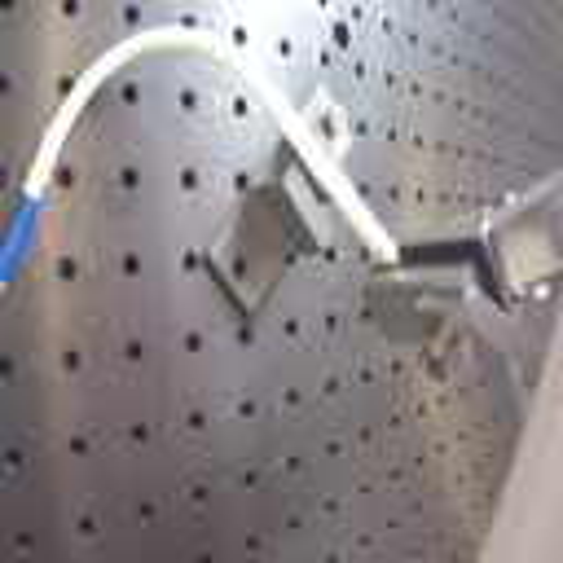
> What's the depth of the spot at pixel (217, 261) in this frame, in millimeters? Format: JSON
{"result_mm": 183}
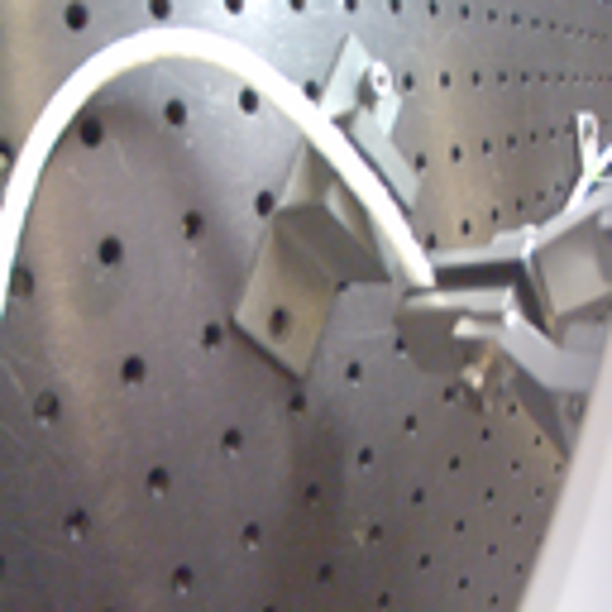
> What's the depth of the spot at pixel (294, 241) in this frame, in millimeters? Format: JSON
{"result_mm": 155}
